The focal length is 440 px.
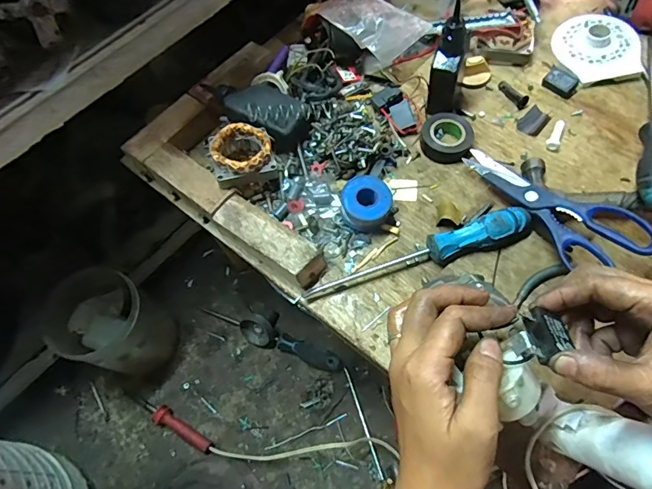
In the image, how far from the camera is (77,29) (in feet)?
1.810

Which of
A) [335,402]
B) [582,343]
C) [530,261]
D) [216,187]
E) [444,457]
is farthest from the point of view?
[335,402]

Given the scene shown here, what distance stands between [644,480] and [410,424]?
0.162m

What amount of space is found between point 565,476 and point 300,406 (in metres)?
0.451

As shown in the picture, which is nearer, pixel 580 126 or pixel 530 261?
pixel 530 261

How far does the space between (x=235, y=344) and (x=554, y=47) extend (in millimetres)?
686

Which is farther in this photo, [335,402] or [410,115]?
[335,402]

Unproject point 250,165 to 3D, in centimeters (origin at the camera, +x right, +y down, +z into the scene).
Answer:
(-8.2, -8.6, 48.8)

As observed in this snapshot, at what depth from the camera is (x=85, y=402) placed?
782 mm

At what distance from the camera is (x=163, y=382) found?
0.784 m

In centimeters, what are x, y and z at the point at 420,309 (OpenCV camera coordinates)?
(6.2, 4.2, 28.3)

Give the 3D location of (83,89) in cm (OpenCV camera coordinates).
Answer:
(-28.9, -18.6, 55.1)

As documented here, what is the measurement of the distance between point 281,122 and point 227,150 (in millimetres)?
72

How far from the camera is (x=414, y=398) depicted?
256 millimetres

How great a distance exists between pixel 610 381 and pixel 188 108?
1.712ft

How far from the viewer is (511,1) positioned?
0.601 m

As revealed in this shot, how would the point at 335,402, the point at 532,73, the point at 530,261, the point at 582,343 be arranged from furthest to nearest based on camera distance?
the point at 335,402 > the point at 532,73 > the point at 530,261 > the point at 582,343

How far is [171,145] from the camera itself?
54.1 centimetres

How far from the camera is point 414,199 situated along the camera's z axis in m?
0.506

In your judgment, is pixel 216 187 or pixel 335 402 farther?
pixel 335 402

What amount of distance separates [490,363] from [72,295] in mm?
598

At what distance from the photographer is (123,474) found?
722 millimetres

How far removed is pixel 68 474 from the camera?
2.130 feet
